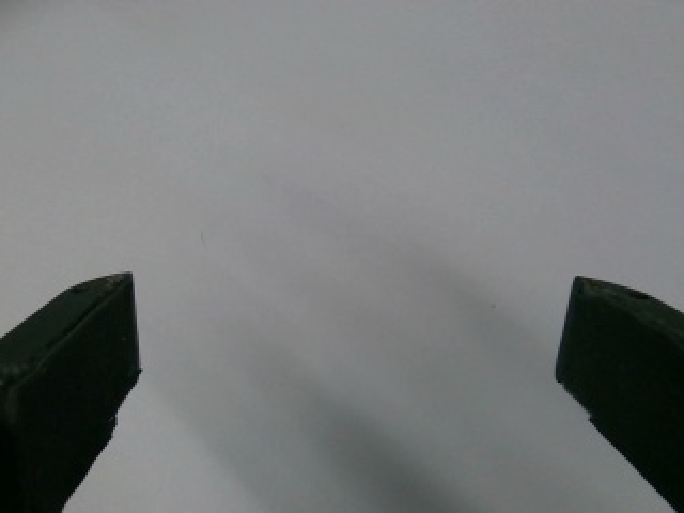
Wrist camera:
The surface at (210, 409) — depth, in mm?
~160 mm
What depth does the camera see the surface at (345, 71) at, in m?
~0.255 m
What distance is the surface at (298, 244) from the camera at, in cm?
~19.6 cm
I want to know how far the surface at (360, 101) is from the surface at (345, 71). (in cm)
~2.5 cm
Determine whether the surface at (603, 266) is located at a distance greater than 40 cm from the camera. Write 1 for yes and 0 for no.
0
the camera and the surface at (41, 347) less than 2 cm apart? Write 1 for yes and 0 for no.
0
